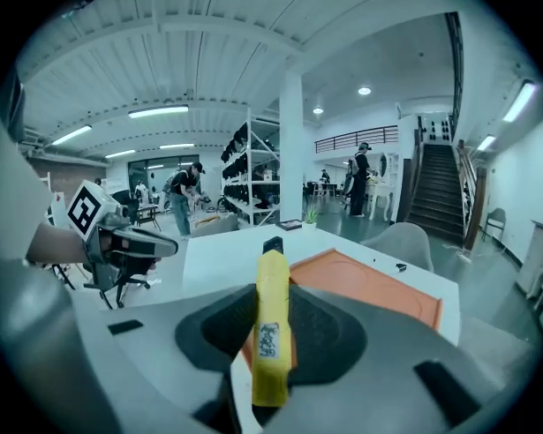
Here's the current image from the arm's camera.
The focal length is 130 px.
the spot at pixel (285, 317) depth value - 8.9 cm
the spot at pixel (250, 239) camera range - 56.7 cm
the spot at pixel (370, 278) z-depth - 19.5 cm
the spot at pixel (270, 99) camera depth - 212.4 cm
